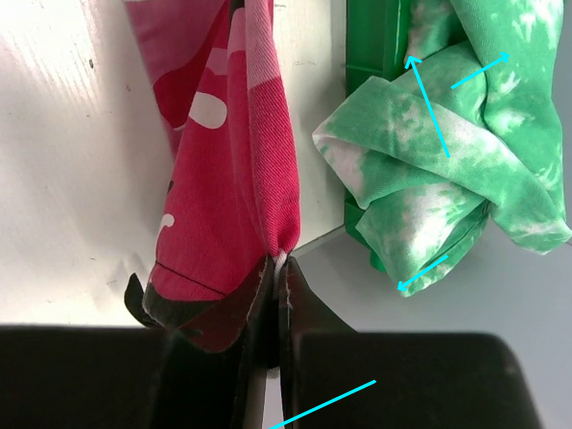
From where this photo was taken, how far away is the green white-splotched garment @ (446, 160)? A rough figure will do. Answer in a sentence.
Its depth is about 22cm.
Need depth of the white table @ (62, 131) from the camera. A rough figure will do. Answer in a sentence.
I'd say 21cm.
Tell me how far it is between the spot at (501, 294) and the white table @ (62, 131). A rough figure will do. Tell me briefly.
Close to 39cm.
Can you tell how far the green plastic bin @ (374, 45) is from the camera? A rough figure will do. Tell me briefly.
Roughly 27cm.
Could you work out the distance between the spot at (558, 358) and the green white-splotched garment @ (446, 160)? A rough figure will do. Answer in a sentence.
I'd say 22cm.
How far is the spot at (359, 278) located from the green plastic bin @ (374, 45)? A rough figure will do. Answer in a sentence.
That's roughly 22cm.
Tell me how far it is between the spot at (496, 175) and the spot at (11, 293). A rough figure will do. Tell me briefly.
Straight line: 30cm.
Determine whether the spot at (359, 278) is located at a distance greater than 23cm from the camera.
Yep
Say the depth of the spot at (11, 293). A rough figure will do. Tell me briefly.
Maybe 22cm.
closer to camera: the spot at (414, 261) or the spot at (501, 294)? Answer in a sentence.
The closer one is the spot at (414, 261).
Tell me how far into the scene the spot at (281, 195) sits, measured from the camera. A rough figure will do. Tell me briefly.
Maybe 14cm.
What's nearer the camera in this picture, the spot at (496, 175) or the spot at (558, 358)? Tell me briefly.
The spot at (496, 175), it seems.
